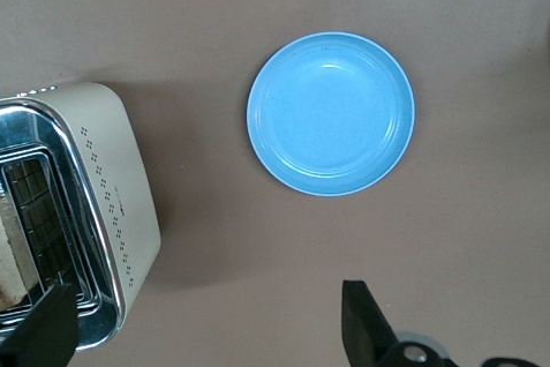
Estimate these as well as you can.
* **farther from camera (the toaster located at x=42, y=204 vs the blue plate located at x=331, y=112):** The blue plate.
* **the blue plate located at x=331, y=112 est. width:** 20.1 cm.
